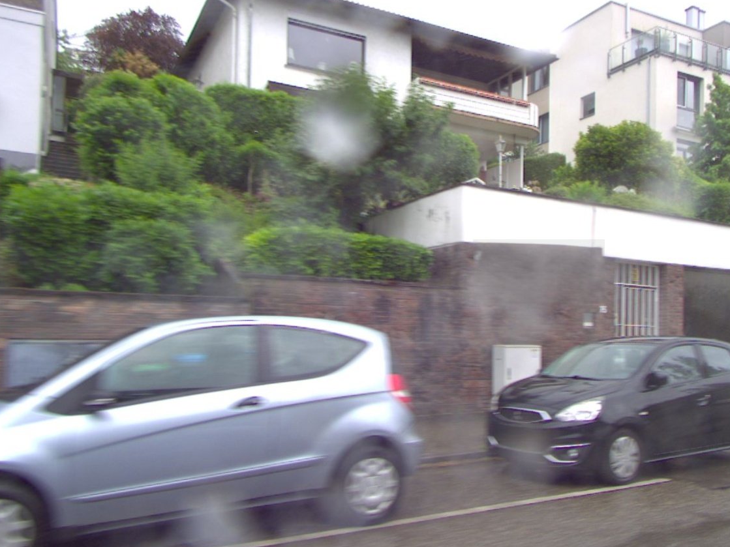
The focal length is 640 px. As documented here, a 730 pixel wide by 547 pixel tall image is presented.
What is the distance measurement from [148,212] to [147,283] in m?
1.25

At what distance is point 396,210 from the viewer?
42.0ft

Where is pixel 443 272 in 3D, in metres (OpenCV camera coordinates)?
(1.37, 0.00, 11.14)

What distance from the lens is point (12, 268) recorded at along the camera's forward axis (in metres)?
10.1

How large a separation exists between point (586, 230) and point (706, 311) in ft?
13.5

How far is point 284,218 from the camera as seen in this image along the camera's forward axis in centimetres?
1221

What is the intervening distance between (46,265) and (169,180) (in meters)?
3.17

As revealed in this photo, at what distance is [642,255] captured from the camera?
13.0 m

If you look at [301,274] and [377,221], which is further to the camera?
[377,221]

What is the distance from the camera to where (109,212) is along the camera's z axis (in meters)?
9.14

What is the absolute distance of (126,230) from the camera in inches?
342

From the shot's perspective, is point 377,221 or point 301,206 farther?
point 377,221

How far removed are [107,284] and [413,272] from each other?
4.83 metres

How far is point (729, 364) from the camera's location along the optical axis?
7922 millimetres

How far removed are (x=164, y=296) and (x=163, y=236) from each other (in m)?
0.87

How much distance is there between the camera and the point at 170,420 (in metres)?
4.20

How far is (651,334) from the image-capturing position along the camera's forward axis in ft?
43.8

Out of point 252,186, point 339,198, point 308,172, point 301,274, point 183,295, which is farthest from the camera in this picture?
point 252,186

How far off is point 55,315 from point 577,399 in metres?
6.08

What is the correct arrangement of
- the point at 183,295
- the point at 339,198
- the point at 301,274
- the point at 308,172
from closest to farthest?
the point at 183,295, the point at 301,274, the point at 308,172, the point at 339,198

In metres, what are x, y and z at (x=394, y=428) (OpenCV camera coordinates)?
(0.23, 1.17, 4.96)

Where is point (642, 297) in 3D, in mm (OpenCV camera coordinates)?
(5846, 492, 13433)
